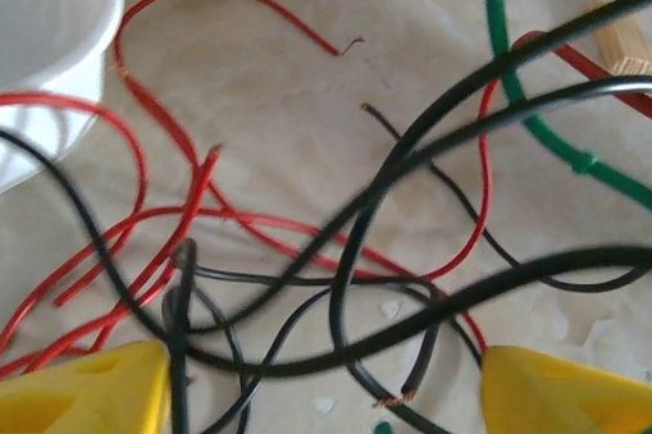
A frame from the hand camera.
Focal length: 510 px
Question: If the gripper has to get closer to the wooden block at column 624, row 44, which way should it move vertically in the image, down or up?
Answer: up

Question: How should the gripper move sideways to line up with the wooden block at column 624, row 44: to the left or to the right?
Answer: right

